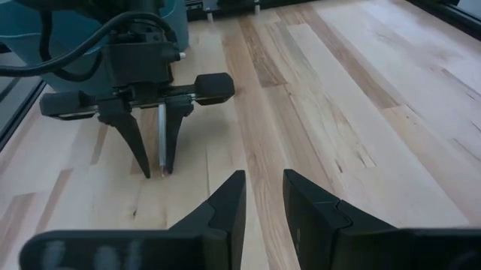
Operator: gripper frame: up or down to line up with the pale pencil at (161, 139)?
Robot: For pointing at the pale pencil at (161, 139), the required vertical shift in the gripper frame is down.
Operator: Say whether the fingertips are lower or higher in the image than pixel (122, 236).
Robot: In the image, the fingertips appear higher than pixel (122, 236).
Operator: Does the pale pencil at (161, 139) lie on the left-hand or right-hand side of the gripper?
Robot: To reach the pale pencil at (161, 139), the hand has to go left.
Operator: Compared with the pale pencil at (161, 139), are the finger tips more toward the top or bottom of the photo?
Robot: The finger tips are nearer the bottom of the photo than the pale pencil at (161, 139).
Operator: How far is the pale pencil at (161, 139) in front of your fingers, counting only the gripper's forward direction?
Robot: The remaining forward travel before the fingers are even with the pale pencil at (161, 139) is 0.158 m.
